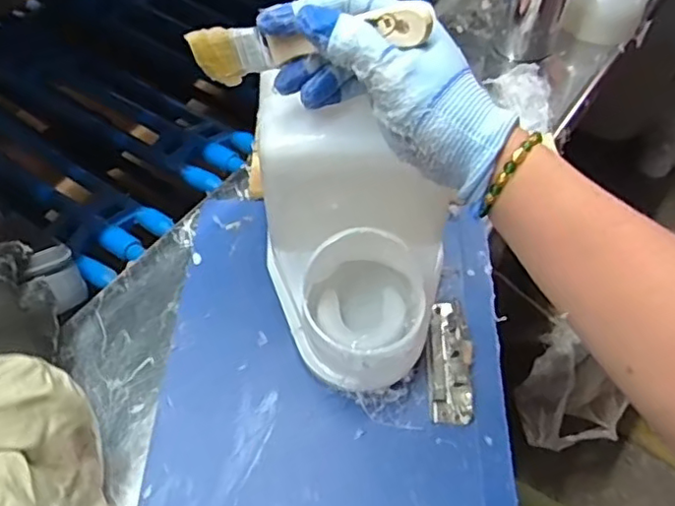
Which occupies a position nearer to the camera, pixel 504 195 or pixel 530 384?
pixel 504 195

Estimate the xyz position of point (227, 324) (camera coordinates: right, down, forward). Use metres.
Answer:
(-0.089, 0.058, 0.499)

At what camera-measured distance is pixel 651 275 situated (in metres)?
0.301

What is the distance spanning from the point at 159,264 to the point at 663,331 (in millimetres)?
391

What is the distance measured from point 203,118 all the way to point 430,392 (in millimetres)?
404

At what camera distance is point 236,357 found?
18.97 inches

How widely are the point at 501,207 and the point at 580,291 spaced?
0.198 ft

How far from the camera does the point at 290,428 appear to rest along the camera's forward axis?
45.1 cm

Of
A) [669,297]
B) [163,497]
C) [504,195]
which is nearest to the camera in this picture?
[669,297]

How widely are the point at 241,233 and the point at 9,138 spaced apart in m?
0.339

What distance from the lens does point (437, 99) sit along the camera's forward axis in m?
0.318

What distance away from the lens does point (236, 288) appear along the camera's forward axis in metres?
0.517

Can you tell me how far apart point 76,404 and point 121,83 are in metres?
0.505

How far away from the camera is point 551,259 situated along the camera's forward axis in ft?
1.074

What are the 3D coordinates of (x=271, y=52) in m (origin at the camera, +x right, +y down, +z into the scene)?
(-0.040, -0.120, 0.370)

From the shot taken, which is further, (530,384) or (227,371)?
(530,384)

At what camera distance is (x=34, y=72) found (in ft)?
2.529

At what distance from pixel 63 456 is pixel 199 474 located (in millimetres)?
101

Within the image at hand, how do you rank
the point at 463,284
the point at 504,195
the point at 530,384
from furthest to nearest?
the point at 530,384 → the point at 463,284 → the point at 504,195

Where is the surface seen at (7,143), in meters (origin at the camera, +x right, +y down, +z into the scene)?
(-0.369, -0.123, 0.690)

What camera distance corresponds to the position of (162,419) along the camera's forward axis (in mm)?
452

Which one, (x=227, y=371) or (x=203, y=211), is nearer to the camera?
(x=227, y=371)

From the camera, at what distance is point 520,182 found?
1.059 ft
